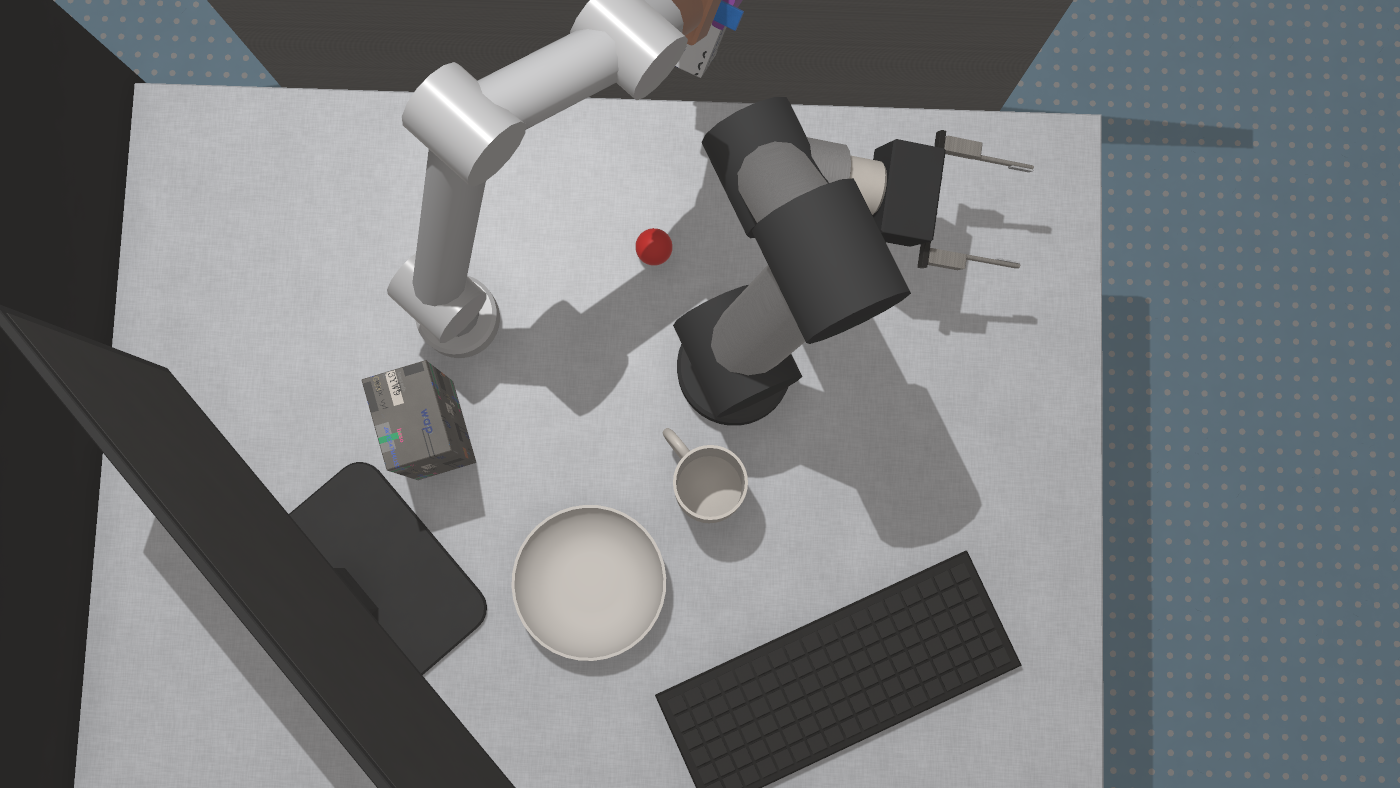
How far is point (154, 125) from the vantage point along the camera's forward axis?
59.94 inches

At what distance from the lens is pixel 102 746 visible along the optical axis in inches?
56.69

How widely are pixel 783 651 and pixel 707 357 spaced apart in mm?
329

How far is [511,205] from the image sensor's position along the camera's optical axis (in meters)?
1.513

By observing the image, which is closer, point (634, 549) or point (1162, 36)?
point (634, 549)

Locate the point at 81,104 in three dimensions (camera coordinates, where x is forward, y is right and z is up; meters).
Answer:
(1.400, -0.622, 0.291)

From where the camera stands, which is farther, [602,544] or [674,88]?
[674,88]

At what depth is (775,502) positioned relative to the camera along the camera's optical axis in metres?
1.474

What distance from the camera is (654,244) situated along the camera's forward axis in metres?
1.467

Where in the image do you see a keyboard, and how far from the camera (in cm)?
[839,678], 143.8 cm

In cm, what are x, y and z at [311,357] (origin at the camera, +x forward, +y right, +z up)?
(149.1, -41.6, 3.9)

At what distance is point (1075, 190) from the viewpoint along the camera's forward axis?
1.517m

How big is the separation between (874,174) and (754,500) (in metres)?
0.372

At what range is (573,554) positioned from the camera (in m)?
1.462

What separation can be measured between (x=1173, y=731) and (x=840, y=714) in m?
0.835

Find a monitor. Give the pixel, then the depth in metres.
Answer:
(285,565), 1.204 metres

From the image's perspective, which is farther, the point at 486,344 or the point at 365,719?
the point at 486,344

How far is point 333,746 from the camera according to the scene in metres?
1.441

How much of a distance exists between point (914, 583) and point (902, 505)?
0.273ft
